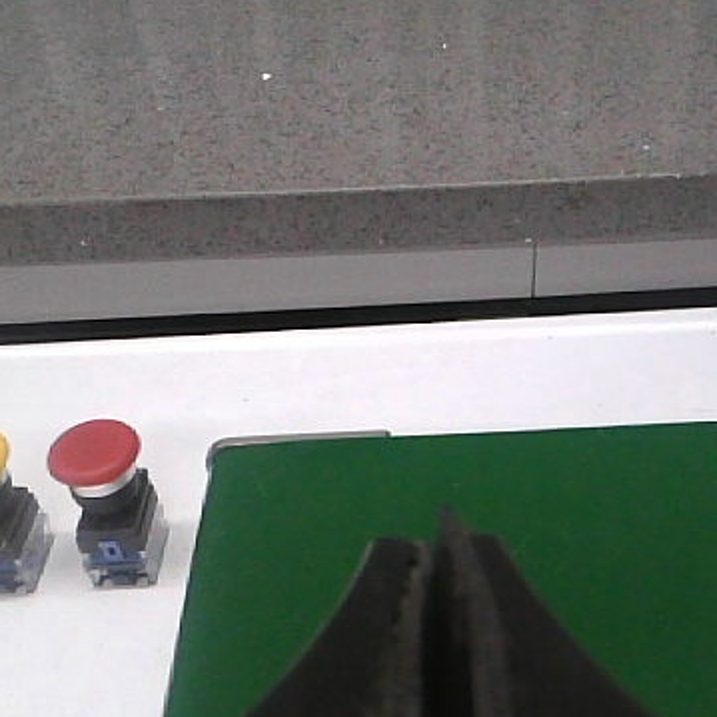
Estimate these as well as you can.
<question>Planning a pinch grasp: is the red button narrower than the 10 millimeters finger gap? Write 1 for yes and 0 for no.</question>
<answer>0</answer>
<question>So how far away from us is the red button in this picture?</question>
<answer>approx. 419 millimeters</answer>
